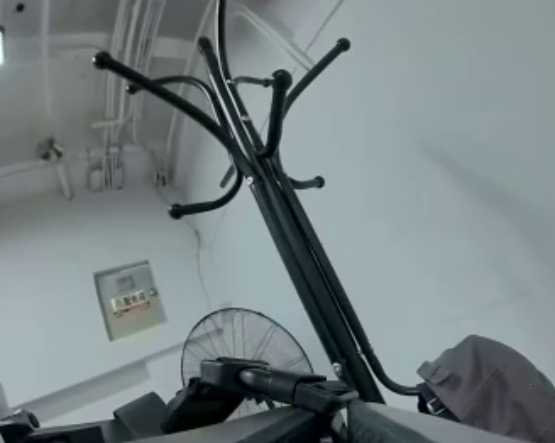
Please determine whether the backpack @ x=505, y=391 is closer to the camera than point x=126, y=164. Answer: yep
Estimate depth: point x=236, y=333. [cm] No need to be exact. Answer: 132
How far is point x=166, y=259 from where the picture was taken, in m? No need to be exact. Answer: 2.45
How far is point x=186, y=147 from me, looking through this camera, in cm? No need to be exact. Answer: 258
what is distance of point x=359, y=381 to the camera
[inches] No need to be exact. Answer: 9
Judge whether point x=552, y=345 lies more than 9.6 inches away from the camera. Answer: yep
